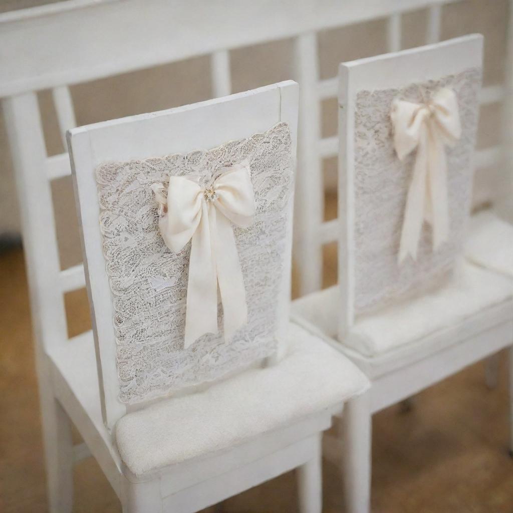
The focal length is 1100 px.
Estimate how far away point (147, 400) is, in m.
1.632
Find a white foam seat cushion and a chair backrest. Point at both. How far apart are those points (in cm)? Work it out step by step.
White foam seat cushion: pixel (240, 405), depth ≈ 165.5 cm
Chair backrest: pixel (145, 253), depth ≈ 150.7 cm
Gap in the image plane ≈ 26.1 cm
Depth gap = 165.5 - 150.7 = 14.8 cm
Total distance = sqrt(gap in the image plane^2 + depth gap^2) = sqrt(26.1^2 + 14.8^2) = 30.0 cm
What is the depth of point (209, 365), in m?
1.664
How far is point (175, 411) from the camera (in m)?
1.646
